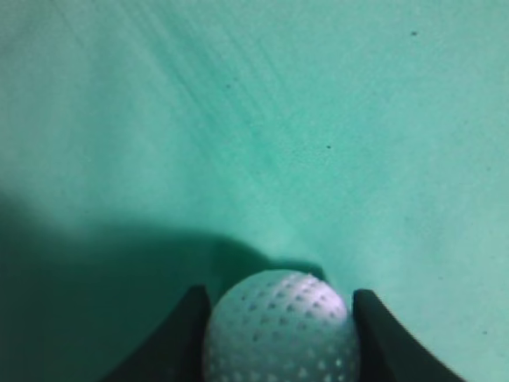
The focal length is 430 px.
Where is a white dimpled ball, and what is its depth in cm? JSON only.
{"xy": [281, 358], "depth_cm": 9.9}
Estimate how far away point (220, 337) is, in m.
0.10
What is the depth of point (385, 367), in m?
0.08
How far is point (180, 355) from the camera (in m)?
0.08
